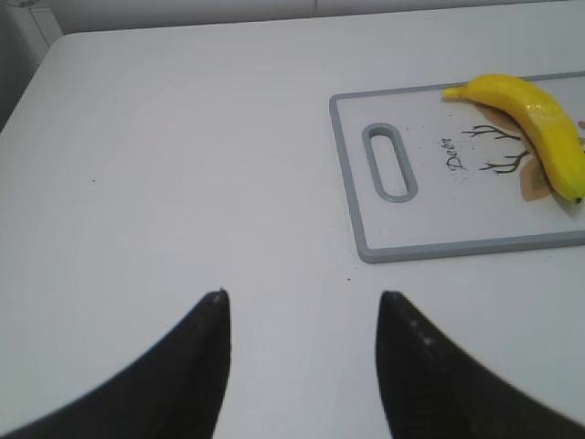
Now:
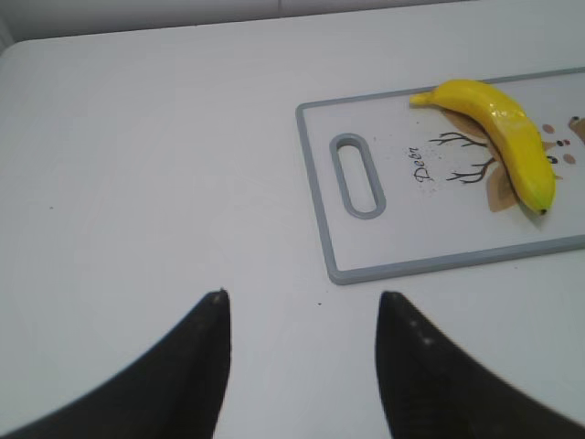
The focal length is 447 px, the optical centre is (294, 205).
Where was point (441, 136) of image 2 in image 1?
[474, 129]
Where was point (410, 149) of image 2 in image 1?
[443, 140]
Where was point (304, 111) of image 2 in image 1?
[338, 101]
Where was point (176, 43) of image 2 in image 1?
[215, 38]
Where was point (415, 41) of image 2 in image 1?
[449, 41]
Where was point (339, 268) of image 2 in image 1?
[369, 246]
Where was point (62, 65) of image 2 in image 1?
[107, 55]
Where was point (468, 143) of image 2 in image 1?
[501, 135]
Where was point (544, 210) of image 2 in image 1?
[579, 199]
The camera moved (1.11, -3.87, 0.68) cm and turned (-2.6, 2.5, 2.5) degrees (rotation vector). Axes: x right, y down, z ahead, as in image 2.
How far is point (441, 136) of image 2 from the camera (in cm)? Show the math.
Same point in image 1: (474, 129)
Lens distortion: small
Without the rotation = (474, 129) rotated by (2.6, -2.5, -2.5) degrees = (449, 102)
Parallax in y = 102 - 136 = -34 px
Pixels from centre = 102 - 205 = -103 px
Depth = (focal length * move down - pixels from centre * move ahead) / parallax = (447 * (-3.87) - (-103) * 0.68) / (-34) = (-1729.89 - (-70.04)) / (-34) = -1659.85 / (-34) = 48.8 cm
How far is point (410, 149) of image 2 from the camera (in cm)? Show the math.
Same point in image 1: (443, 140)
Lens distortion: small
Without the rotation = (443, 140) rotated by (2.6, -2.5, -2.5) degrees = (419, 114)
Parallax in y = 114 - 149 = -35 px
Pixels from centre = 114 - 205 = -91 px
Depth = (focal length * move down - pixels from centre * move ahead) / parallax = (447 * (-3.87) - (-91) * 0.68) / (-35) = (-1729.89 - (-61.88)) / (-35) = -1668.01 / (-35) = 47.7 cm
